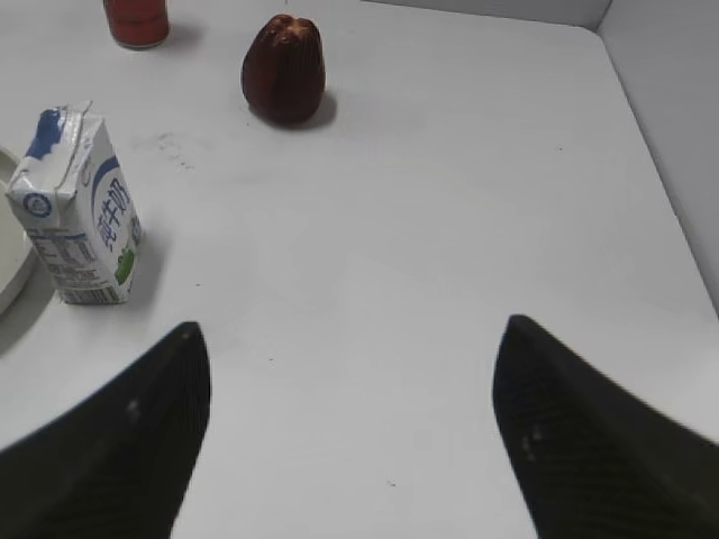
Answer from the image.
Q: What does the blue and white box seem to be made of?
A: coated cardboard
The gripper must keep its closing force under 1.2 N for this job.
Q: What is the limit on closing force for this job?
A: The closing force must stay under 1.2 N.
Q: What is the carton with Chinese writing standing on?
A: a white tabletop
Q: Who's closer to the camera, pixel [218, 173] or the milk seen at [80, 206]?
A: The milk seen at [80, 206]
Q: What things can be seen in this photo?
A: A milk carton, a dark brown rounded object, part of a red object, the edge of a pale round dish, a white table and two dark gripper fingers.
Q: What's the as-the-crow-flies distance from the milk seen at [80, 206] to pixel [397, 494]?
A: 23.8 centimetres
